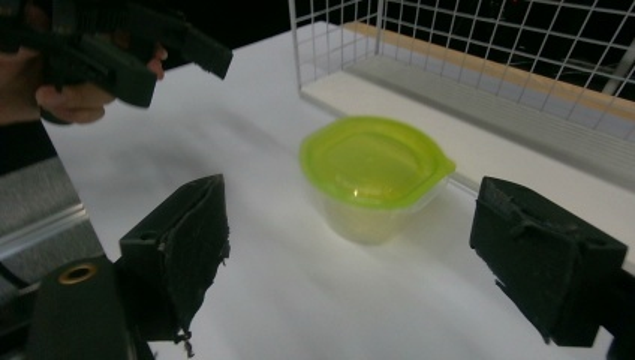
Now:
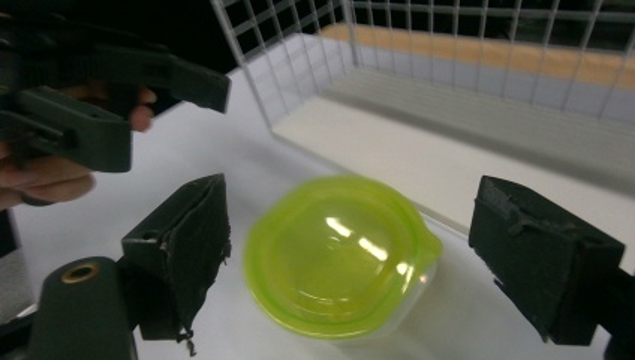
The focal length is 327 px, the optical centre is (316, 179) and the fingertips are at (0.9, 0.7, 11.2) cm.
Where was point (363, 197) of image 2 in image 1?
[395, 134]
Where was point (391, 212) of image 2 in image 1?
[417, 147]
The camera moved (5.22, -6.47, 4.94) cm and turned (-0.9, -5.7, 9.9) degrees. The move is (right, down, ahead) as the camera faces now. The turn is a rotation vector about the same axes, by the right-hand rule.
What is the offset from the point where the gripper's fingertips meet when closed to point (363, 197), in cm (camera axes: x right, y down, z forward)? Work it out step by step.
Same point in image 1: (395, 134)
Lens distortion: small
Corrected for the turn = (395, 134) rotated by (0.9, 5.7, -9.9) degrees = (421, 111)
Disparity in y = 111 − 197 = -86 px
Pixels from centre = 111 − 179 = -68 px
Depth = (focal length × move down − pixels from centre × move ahead) ÷ disparity = (327 × (-6.47) − (-68) × 4.94) ÷ (-86) = (-2115.69 − (-335.92)) ÷ (-86) = -1779.77 ÷ (-86) = 20.7 cm
Right of the camera = (x − centre x) × depth ÷ focal length = (363 − 316) × 20.7 ÷ 327 = 3.0 cm
Down from the camera = (y − centre y) × depth ÷ focal length = (197 − 179) × 20.7 ÷ 327 = 1.1 cm
From the fingertips = (right, down, depth) − fingertips = (3.0, 1.1, 20.7) − (0.9, 0.7, 11.2) = (2.1, 0.4, 9.5) cm
Would the fingertips close on that exact spot? no
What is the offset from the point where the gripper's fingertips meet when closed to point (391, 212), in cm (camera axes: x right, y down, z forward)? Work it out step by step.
Same point in image 1: (417, 147)
Lens distortion: small
Corrected for the turn = (417, 147) rotated by (0.9, 5.7, -9.9) degrees = (446, 120)
Disparity in y = 120 − 212 = -92 px
Pixels from centre = 120 − 179 = -59 px
Depth = (focal length × move down − pixels from centre × move ahead) ÷ disparity = (327 × (-6.47) − (-59) × 4.94) ÷ (-92) = (-2115.69 − (-291.46)) ÷ (-92) = -1824.23 ÷ (-92) = 19.8 cm
Right of the camera = (x − centre x) × depth ÷ focal length = (391 − 316) × 19.8 ÷ 327 = 4.5 cm
Down from the camera = (y − centre y) × depth ÷ focal length = (212 − 179) × 19.8 ÷ 327 = 2.0 cm
From the fingertips = (right, down, depth) − fingertips = (4.5, 2.0, 19.8) − (0.9, 0.7, 11.2) = (3.6, 1.3, 8.6) cm
Would the fingertips close on that exact spot? no
